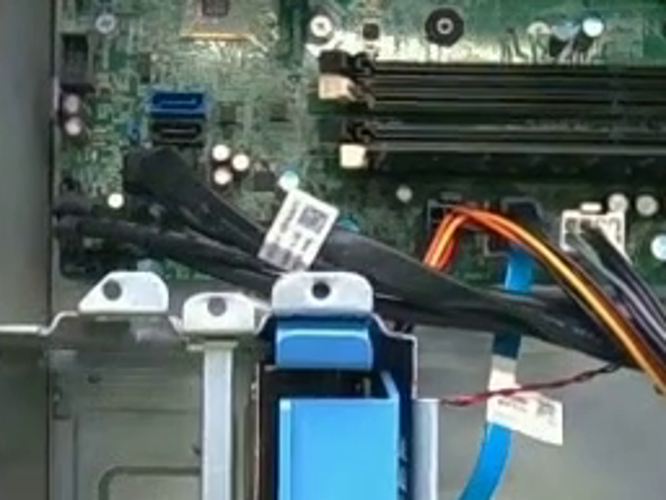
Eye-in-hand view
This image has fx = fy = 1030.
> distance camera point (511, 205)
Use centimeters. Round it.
30
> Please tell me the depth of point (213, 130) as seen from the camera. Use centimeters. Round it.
32
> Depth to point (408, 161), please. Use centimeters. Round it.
31
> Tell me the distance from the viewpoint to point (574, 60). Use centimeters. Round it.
33
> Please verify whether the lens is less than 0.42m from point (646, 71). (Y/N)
Y
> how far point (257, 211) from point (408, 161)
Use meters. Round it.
0.05
